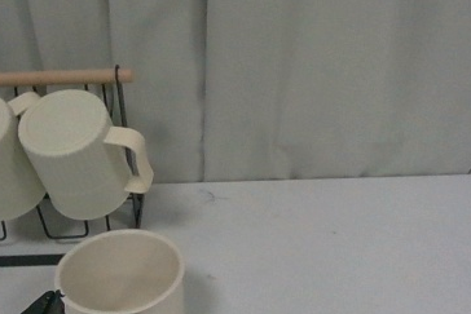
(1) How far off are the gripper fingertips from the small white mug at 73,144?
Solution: About 334 millimeters
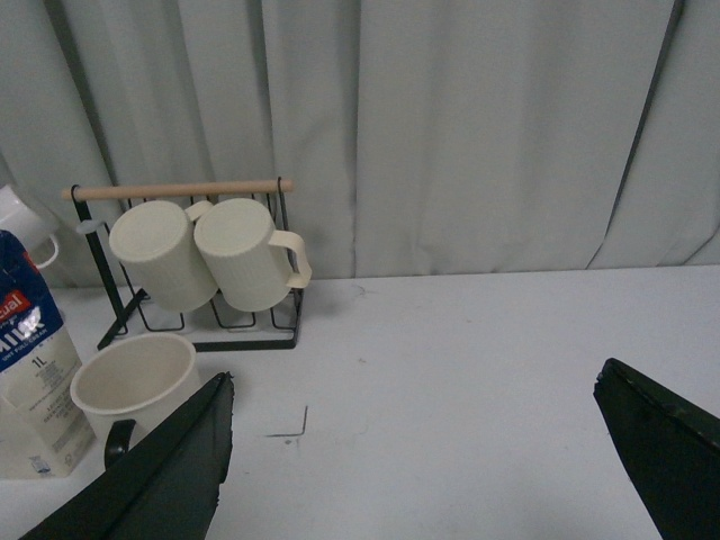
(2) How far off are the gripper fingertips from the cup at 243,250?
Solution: About 331 millimeters
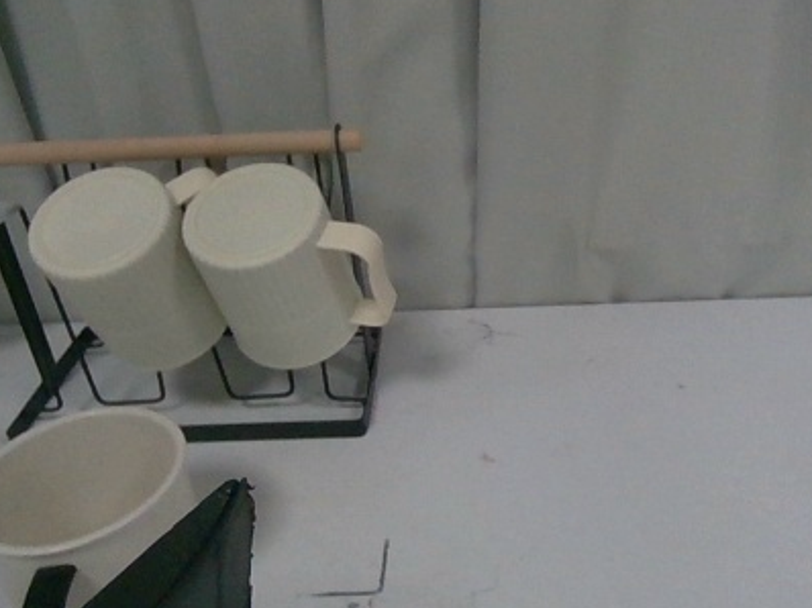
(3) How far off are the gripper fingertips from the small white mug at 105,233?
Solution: About 379 millimeters
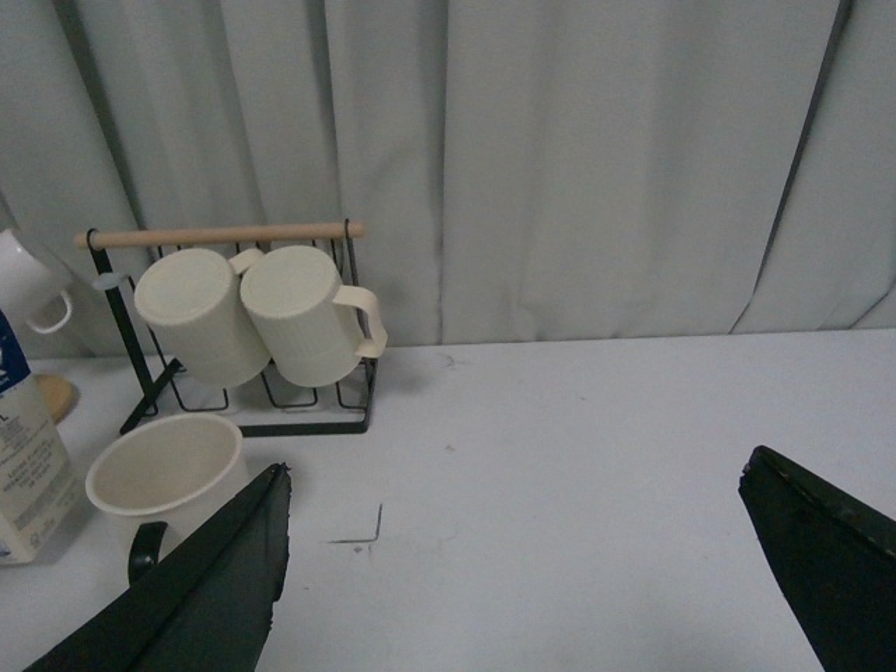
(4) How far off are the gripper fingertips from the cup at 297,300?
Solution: About 337 millimeters
